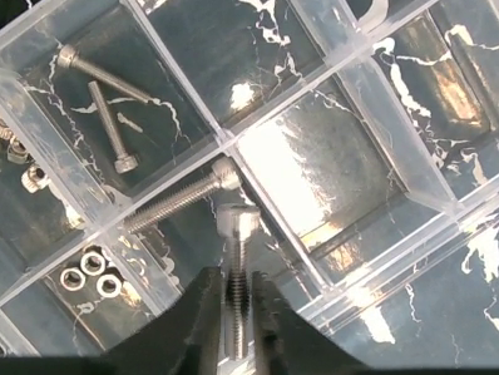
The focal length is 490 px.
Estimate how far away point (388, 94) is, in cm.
19.4
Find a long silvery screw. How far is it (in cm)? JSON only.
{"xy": [69, 58], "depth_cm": 18.0}
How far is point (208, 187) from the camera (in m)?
0.20
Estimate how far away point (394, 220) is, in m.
0.20
